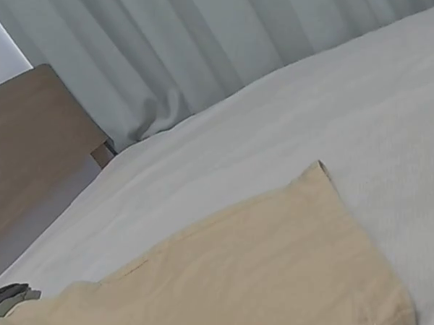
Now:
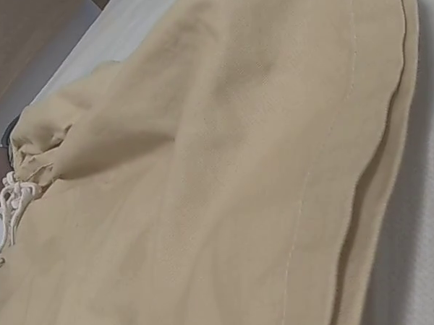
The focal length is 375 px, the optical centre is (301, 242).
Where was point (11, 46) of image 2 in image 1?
[5, 194]
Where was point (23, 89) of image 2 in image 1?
[10, 241]
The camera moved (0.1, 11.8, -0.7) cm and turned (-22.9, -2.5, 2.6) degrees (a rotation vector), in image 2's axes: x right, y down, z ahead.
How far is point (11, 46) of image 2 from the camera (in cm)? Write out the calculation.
Same point in image 1: (5, 194)
Lens distortion: too large to triangulate
Depth by eye ≈ 88.5 cm
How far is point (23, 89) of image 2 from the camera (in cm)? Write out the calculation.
Same point in image 1: (10, 241)
Lens distortion: too large to triangulate
Depth by eye ≈ 93.0 cm
